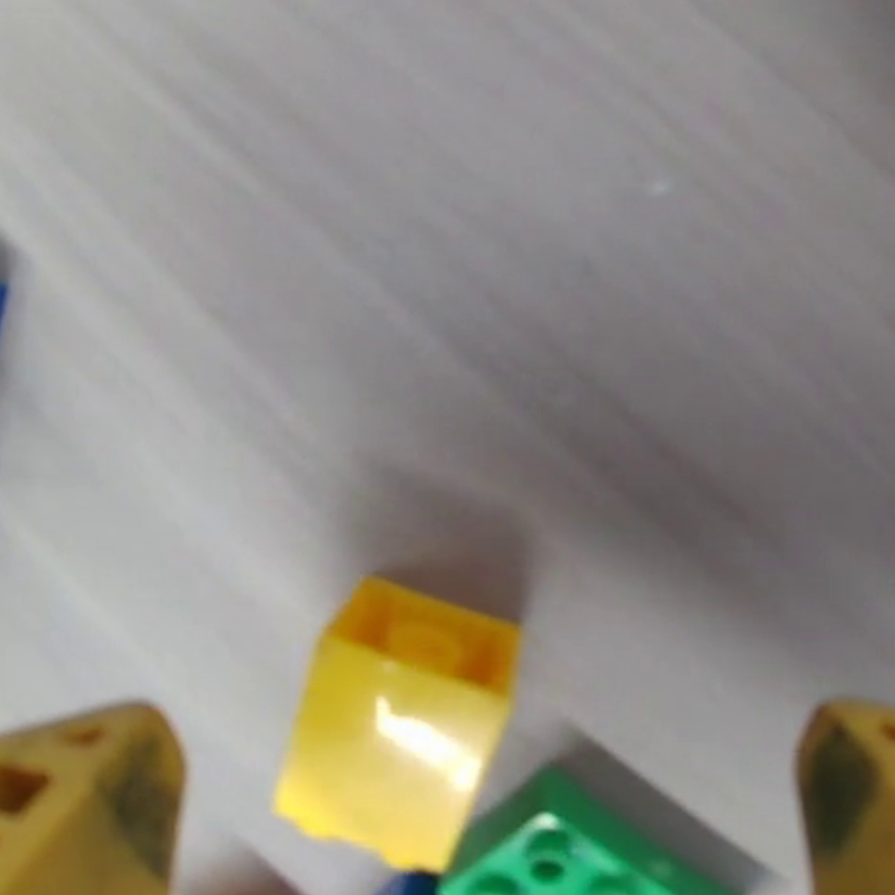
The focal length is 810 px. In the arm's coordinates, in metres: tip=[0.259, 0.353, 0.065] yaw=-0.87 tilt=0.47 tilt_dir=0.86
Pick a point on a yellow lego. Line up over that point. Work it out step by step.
Yellow lego: pixel (407, 699)
Going straight down, the gripper lands at: (539, 617)
Gap right in the image ≈ -0.019 m
Gap up in the image ≈ -0.004 m
Image right, in the arm's axes = (cos(yaw), sin(yaw)) = (cos(-0.87), sin(-0.87)) = (0.645, -0.764)
Image up, in the arm's axes = (-sin(yaw), cos(yaw)) = (0.764, 0.645)
Move = gap right × image right + gap up × image up = -0.019 × (0.645, -0.764) + (-0.004) × (0.764, 0.645) = (-0.015, 0.012) m
New position = tip + move = (0.259, 0.353) + (-0.015, 0.012) = (0.244, 0.365) m
Length of the move = √((-0.015)² + 0.012²) = 0.019 m
Lined up before moving (within 0.02 m)? 0.019 < 0.02, so yes
